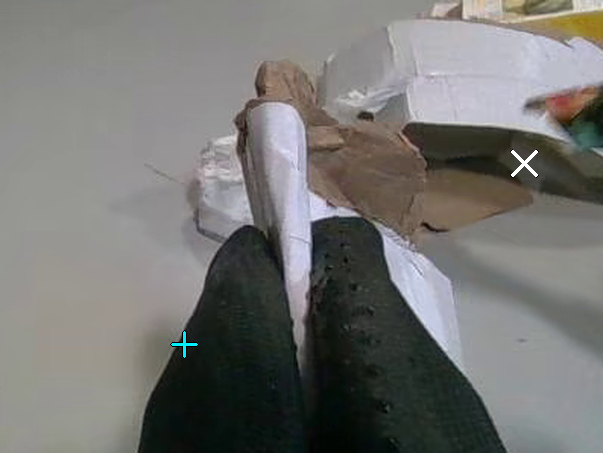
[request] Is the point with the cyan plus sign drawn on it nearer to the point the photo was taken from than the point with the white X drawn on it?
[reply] Yes
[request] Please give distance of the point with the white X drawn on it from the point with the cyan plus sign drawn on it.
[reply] 36 centimeters
